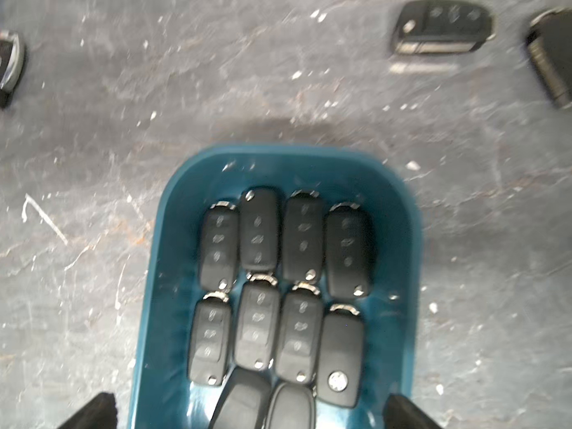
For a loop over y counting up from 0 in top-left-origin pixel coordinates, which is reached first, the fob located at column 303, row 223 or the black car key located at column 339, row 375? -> the fob
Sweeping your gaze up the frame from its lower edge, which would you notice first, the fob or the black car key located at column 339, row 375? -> the black car key
